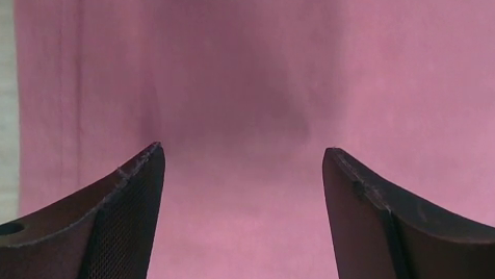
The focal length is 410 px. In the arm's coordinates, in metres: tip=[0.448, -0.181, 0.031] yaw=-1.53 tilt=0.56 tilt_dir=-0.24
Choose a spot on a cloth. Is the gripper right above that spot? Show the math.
Cloth: at (246, 30)
Where the gripper would land: (241, 142)
Error right in the image ≈ 0.002 m
Error up in the image ≈ 0.044 m
Image right, in the arm's axes = (cos(yaw), sin(yaw)) = (cos(-1.53), sin(-1.53)) = (0.041, -0.999)
Image up, in the arm's axes = (-sin(yaw), cos(yaw)) = (0.999, 0.041)
Move = error right × image right + error up × image up = 0.002 × (0.041, -0.999) + 0.044 × (0.999, 0.041) = (0.044, 0.000) m
Target = tip + move = (0.448, -0.181) + (0.044, 0.000) = (0.492, -0.181) m
Distance to move = √(0.044² + 0.000²) = 0.044 m
Lined up (within 0.02 m)? 0.044 ≥ 0.02, so no
